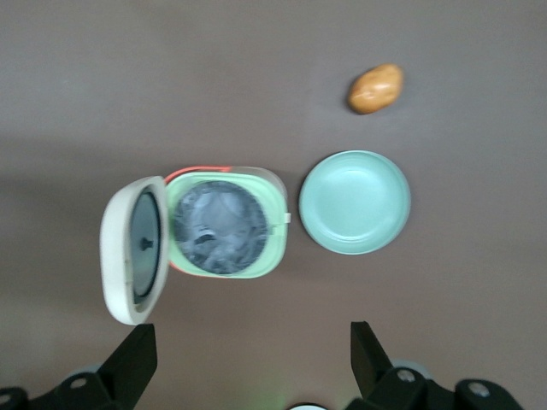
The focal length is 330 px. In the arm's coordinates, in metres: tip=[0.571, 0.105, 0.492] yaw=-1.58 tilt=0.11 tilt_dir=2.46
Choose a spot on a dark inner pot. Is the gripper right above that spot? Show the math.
Dark inner pot: pixel (225, 227)
Spot straight below the gripper: (291, 178)
Gap right in the image ≈ -0.088 m
Gap up in the image ≈ -0.045 m
Image right, in the arm's axes = (cos(yaw), sin(yaw)) = (cos(-1.58), sin(-1.58)) = (-0.009, -1.000)
Image up, in the arm's axes = (-sin(yaw), cos(yaw)) = (1.000, -0.009)
Move = gap right × image right + gap up × image up = -0.088 × (-0.009, -1.000) + (-0.045) × (1.000, -0.009) = (-0.044, 0.088) m
Target = tip + move = (0.571, 0.105) + (-0.044, 0.088) = (0.527, 0.193) m
Distance to move = √((-0.044)² + 0.088²) = 0.098 m
Lined up (within 0.02 m)? 0.098 ≥ 0.02, so no
